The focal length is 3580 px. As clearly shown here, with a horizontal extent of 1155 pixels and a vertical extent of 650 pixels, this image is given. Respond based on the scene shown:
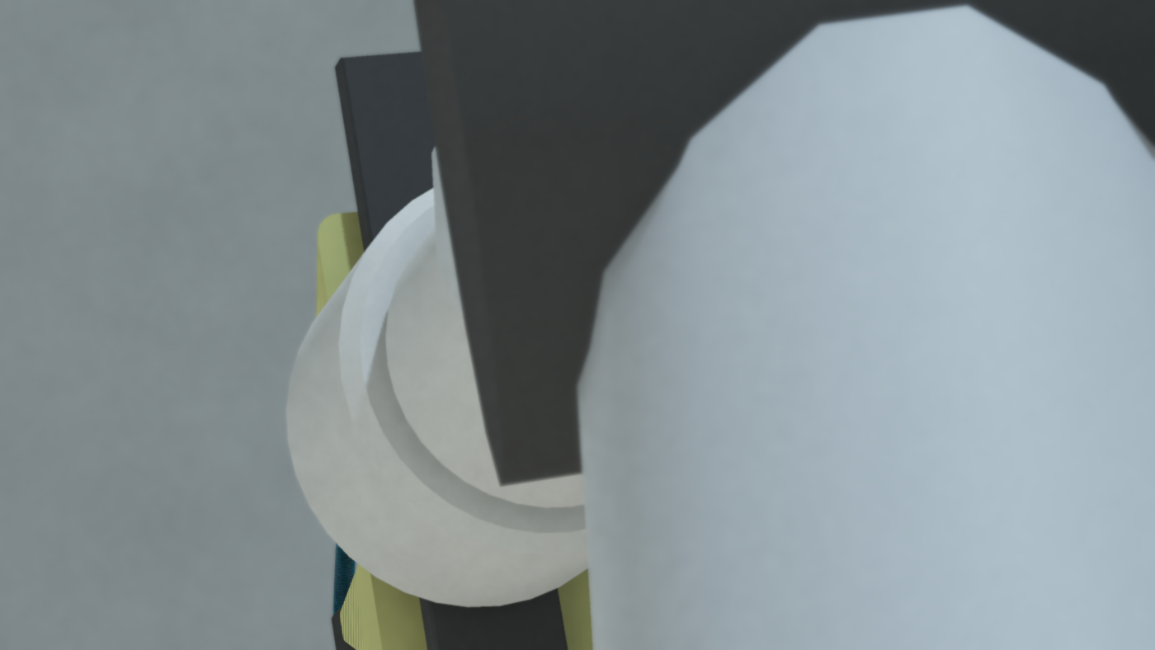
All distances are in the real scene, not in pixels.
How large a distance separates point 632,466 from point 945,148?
4.4 cm

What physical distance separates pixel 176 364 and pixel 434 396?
47.86 inches

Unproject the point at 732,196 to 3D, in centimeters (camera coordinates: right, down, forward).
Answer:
(1.5, -1.3, 35.2)

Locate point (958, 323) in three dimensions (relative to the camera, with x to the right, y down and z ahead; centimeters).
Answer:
(3.6, 0.0, 33.5)

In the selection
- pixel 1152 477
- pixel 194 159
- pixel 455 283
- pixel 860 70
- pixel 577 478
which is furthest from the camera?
pixel 194 159

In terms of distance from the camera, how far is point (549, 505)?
0.526m

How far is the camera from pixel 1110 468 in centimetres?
32.9

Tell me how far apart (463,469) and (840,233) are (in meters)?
0.186

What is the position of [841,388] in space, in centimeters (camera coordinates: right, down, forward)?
(2.5, 0.6, 33.2)

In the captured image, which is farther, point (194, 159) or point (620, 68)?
point (194, 159)

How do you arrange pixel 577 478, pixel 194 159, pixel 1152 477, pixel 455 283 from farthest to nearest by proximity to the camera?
pixel 194 159, pixel 577 478, pixel 455 283, pixel 1152 477

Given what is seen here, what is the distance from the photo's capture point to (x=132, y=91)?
1.768 m

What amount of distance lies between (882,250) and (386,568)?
0.765ft

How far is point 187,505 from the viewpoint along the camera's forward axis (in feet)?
5.531

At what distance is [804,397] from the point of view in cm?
33.4

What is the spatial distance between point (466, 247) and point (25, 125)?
1.395 m

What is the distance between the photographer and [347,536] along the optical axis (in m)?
0.562

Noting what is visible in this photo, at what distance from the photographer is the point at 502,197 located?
35.8 cm

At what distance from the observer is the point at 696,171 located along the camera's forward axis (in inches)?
14.03

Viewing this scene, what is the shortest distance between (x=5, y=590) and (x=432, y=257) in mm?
1202

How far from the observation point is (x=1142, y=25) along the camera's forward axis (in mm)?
362

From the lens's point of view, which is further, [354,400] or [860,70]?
[354,400]
